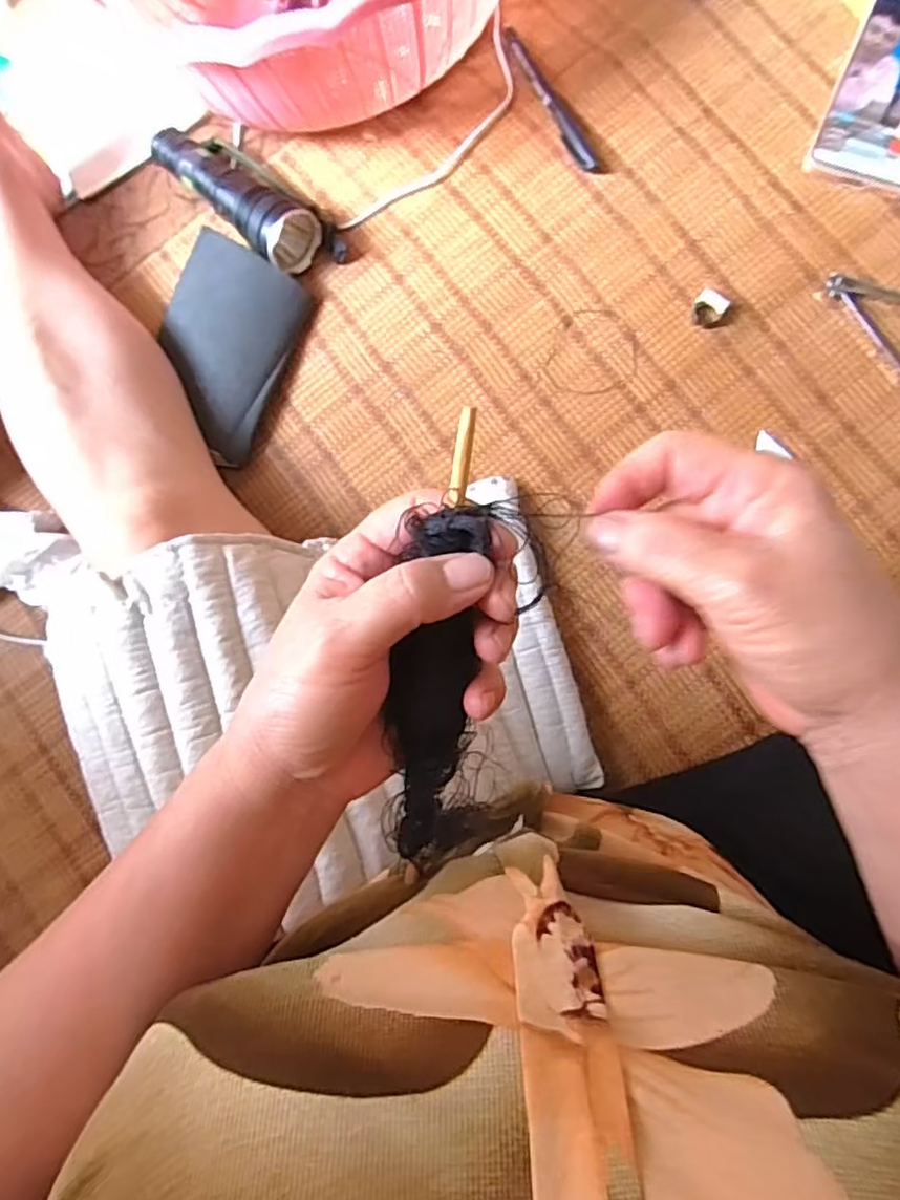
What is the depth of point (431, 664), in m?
0.25
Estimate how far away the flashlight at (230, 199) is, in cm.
51.7
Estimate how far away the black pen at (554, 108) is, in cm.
50.3
